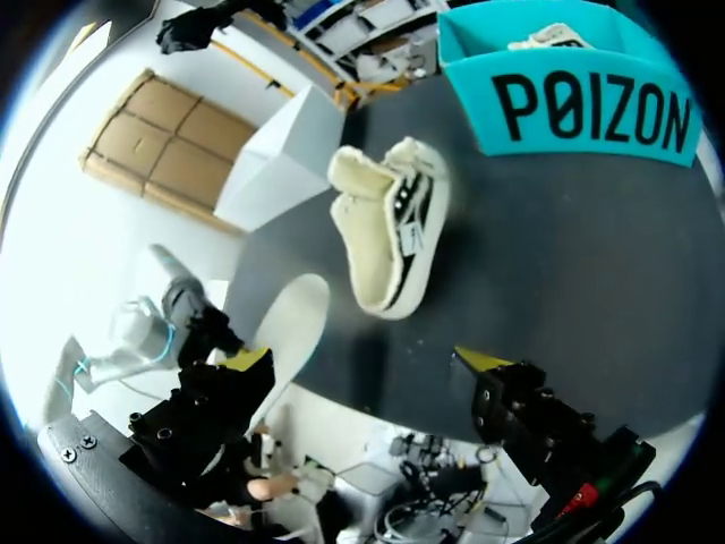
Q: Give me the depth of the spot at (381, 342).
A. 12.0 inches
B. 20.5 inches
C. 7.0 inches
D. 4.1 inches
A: A
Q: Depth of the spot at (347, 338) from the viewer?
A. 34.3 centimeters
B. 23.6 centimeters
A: A
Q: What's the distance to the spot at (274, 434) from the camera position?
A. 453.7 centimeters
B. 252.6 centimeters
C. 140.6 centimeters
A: C
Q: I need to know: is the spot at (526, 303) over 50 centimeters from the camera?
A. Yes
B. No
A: B
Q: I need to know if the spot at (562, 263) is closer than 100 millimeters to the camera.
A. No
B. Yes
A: A
